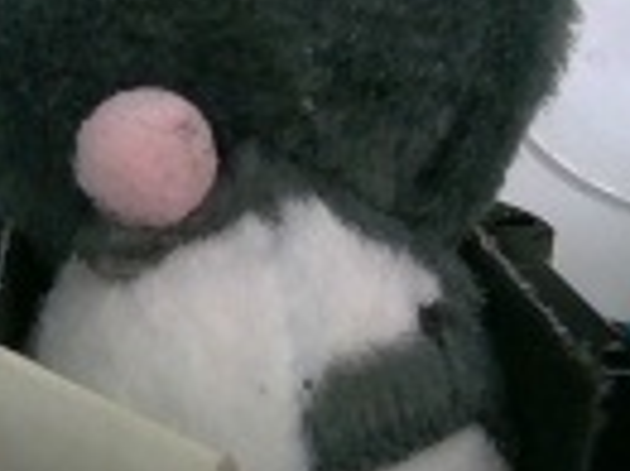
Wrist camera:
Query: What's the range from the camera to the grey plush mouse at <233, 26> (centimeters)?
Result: 6.7
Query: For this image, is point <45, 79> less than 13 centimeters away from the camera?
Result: Yes.
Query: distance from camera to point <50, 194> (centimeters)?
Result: 7.6
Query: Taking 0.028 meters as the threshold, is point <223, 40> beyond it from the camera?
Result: Yes.
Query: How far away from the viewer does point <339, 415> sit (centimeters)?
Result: 7.4
